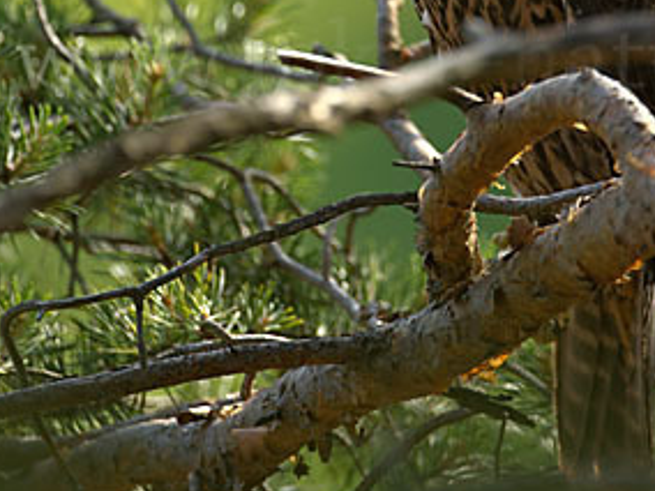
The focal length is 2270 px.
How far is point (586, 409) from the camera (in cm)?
135.4
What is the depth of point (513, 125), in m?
1.03
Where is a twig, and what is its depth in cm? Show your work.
Position in the image: (213, 254)
Edge pixels: (1, 328), (411, 199)
Size in pixels = sqrt((411 - 1)^2 + (328 - 199)^2) = 430 px
Physical size: about 20.0 cm
Depth = focal length * physical size / size in pixels = 2270 * 20.0 / 430 = 105.6 cm
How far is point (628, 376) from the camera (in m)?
1.37
